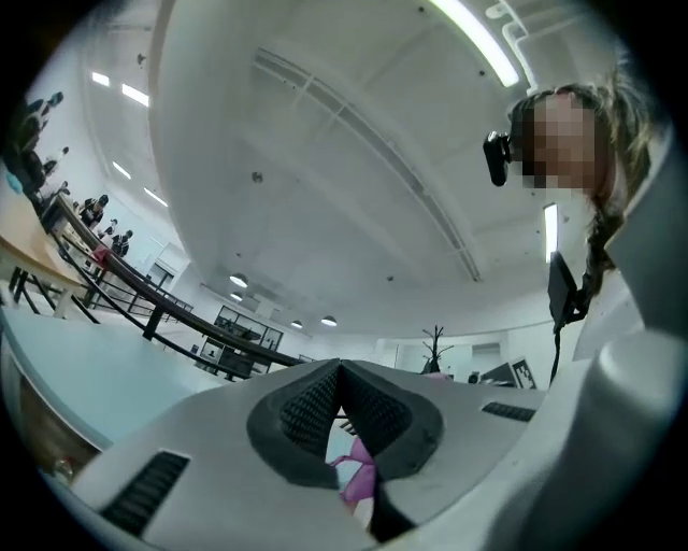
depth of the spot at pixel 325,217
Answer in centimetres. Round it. 335 centimetres.
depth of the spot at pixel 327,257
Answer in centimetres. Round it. 436 centimetres.
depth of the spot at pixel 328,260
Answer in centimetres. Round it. 446 centimetres.
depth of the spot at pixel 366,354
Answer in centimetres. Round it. 547 centimetres.
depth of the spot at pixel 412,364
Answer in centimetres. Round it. 487 centimetres.
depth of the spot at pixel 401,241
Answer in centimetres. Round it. 342 centimetres.
